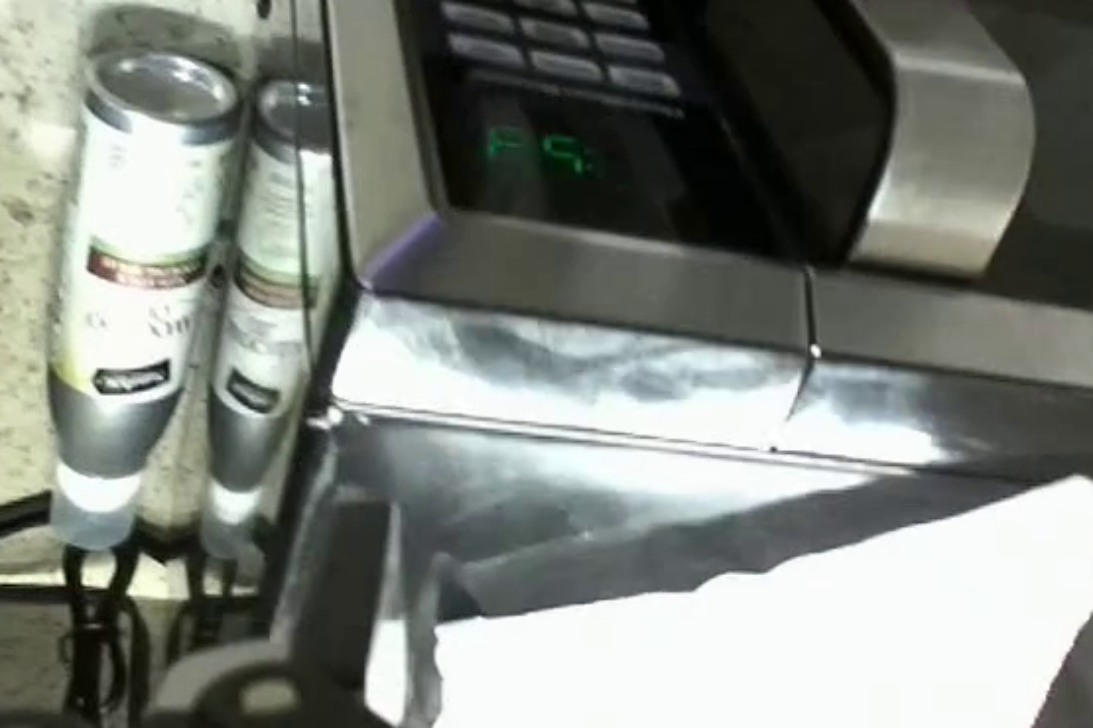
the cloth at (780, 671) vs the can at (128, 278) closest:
cloth
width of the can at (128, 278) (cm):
5.4
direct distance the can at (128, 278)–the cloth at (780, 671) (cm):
28.8
